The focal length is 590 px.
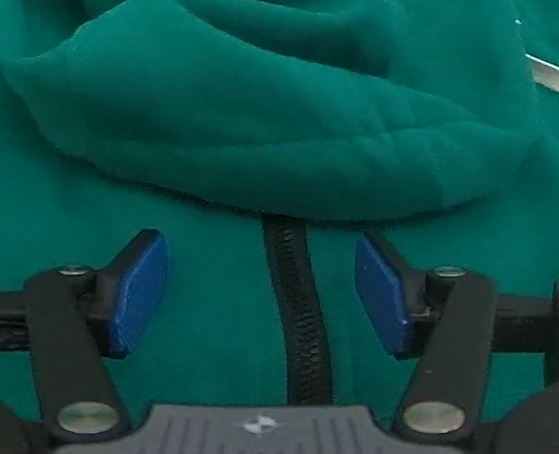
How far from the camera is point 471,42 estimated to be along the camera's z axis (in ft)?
0.801

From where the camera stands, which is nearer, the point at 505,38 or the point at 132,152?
the point at 132,152

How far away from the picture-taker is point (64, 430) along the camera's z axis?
0.207 feet

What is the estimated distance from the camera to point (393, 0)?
0.645 feet

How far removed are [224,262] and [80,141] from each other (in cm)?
5.9

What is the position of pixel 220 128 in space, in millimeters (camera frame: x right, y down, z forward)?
(-17, -28, 171)

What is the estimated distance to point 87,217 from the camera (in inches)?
7.09

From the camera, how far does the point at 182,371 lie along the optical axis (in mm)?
161

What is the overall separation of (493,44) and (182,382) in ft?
0.625

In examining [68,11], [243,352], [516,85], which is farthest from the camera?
[516,85]

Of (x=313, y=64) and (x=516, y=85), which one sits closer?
(x=313, y=64)

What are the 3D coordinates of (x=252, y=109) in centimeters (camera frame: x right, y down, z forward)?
(-0.8, -3.4, 16.8)

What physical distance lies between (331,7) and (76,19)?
9.2 cm

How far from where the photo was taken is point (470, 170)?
0.205 meters

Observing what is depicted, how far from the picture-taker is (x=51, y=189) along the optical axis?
0.595 ft

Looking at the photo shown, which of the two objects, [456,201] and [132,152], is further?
[456,201]

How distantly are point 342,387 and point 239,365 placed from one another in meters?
0.030

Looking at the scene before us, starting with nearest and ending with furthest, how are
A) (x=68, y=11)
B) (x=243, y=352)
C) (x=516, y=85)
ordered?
1. (x=243, y=352)
2. (x=68, y=11)
3. (x=516, y=85)

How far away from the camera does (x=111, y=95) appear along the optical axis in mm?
164

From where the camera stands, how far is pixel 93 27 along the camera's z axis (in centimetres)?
15.9

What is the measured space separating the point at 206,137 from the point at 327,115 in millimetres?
37

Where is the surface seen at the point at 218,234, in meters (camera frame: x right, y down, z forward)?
(-0.019, 0.002, 0.187)
